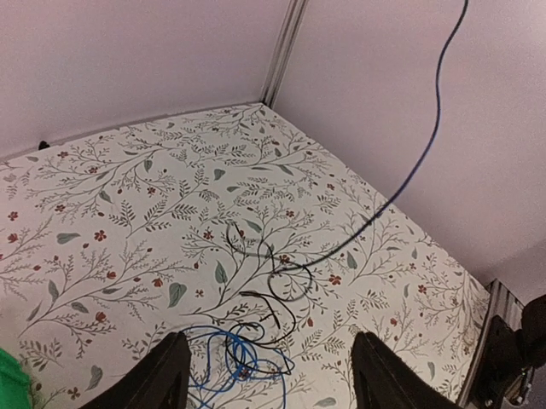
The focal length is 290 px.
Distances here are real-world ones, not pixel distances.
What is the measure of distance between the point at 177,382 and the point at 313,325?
0.27 metres

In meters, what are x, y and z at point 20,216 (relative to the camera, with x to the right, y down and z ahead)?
(-0.337, 0.022, 0.293)

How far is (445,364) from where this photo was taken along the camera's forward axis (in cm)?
31.5

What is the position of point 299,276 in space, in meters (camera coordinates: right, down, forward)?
(0.037, 0.099, 0.369)

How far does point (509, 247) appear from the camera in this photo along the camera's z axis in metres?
0.45

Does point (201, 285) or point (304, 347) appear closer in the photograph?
point (304, 347)

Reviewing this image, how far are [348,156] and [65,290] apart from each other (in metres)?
0.62

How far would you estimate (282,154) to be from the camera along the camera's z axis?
57.0 cm

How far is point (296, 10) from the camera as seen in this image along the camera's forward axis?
60.3 centimetres

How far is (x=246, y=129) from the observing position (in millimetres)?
601

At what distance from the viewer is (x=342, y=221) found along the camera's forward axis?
476mm

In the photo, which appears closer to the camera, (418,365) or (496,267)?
(418,365)

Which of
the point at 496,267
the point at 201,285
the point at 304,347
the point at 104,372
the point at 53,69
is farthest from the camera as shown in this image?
the point at 496,267

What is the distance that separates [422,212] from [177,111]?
58.1 cm

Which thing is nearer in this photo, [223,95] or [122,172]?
[122,172]

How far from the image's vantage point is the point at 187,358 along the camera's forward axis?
93 millimetres

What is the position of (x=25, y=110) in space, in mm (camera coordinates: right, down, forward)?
(-410, -151, 351)

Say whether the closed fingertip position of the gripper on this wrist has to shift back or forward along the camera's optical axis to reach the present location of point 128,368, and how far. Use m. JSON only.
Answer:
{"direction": "forward", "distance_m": 0.132}

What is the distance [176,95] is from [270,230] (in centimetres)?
37.1

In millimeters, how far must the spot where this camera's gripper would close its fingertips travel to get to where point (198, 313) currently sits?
227

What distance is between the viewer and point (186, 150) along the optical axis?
0.49 meters

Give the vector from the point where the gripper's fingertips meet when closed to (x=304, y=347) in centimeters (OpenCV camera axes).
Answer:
(3.8, 11.3, 20.4)

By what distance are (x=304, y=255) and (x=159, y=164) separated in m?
0.27

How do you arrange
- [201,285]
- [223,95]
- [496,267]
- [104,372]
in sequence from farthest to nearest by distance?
[223,95] > [496,267] > [201,285] > [104,372]

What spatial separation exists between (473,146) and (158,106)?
639mm

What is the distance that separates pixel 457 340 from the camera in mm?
349

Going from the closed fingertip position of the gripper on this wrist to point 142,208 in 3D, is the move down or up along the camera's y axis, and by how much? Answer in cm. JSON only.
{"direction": "up", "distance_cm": 4.1}
